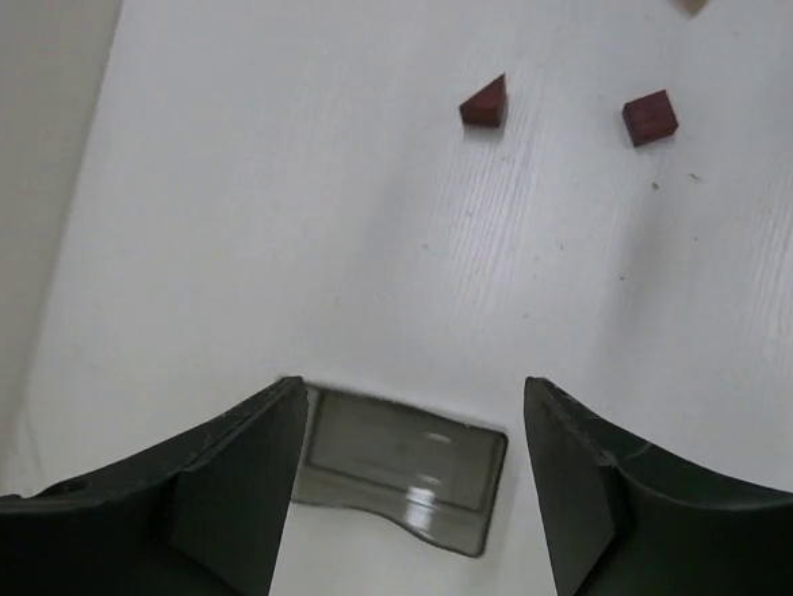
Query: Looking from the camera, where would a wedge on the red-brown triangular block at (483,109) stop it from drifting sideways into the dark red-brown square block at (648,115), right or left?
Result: right
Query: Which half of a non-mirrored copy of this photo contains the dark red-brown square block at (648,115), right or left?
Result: right
